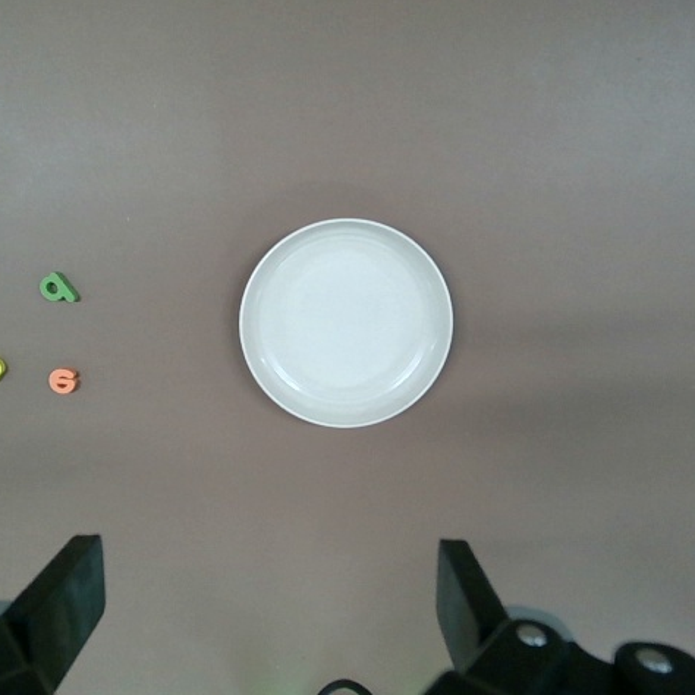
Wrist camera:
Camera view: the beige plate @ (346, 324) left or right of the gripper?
right

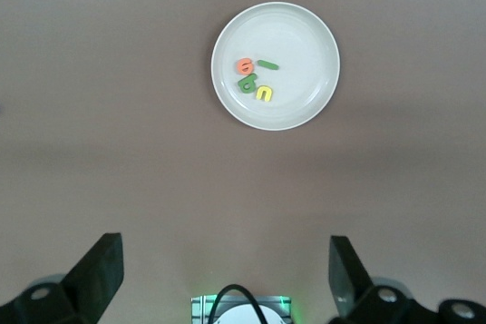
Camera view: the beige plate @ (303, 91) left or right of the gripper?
right

